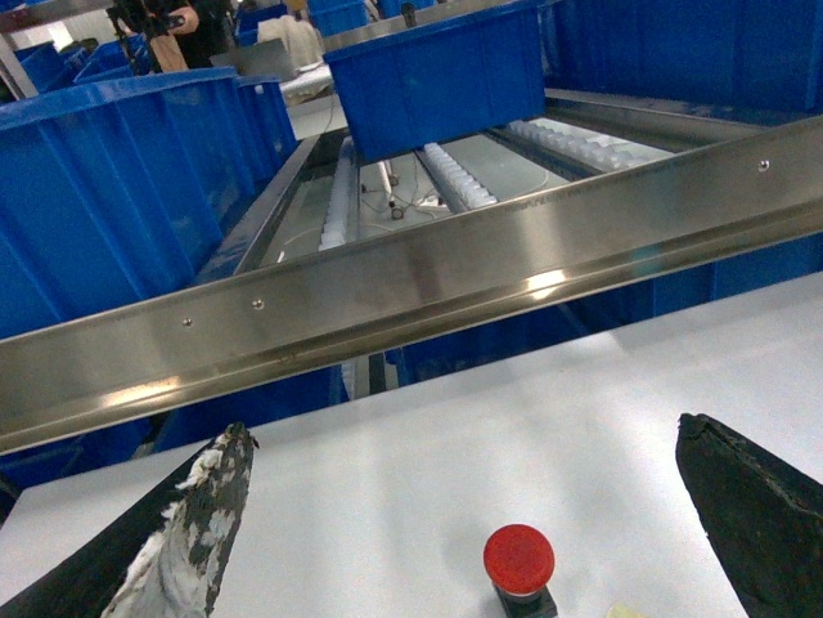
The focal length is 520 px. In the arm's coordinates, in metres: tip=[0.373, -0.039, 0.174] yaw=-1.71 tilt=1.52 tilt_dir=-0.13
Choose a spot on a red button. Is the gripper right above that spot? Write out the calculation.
Red button: pixel (518, 556)
Where the gripper would land: below the picture
Offset right in the picture: about 0.002 m
Offset up in the picture: about 0.091 m
Picture right, in the arm's axes = (cos(yaw), sin(yaw)) = (cos(-1.71), sin(-1.71)) = (-0.139, -0.990)
Picture up, in the arm's axes = (-sin(yaw), cos(yaw)) = (0.990, -0.139)
Move = offset right * picture right + offset up * picture up = 0.002 * (-0.139, -0.990) + 0.091 * (0.990, -0.139) = (0.090, -0.015) m
New position = tip + move = (0.373, -0.039) + (0.090, -0.015) = (0.463, -0.054) m
Length of the move = sqrt(0.090^2 + (-0.015)^2) = 0.091 m
Lined up (within 0.02 m)? 0.091 >= 0.02, so no
